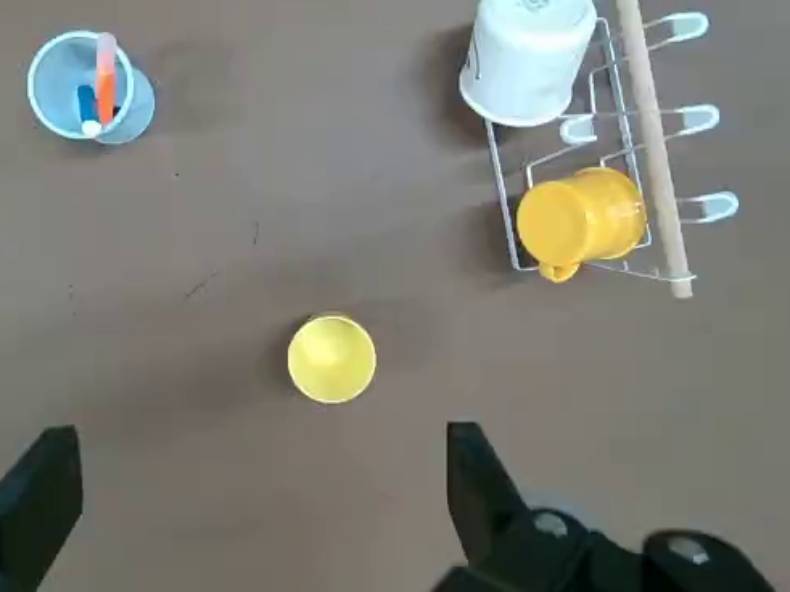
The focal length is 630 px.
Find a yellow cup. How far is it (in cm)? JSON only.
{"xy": [333, 357], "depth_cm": 58.0}
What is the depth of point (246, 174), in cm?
61.7
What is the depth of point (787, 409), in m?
0.61
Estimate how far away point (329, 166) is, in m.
0.62
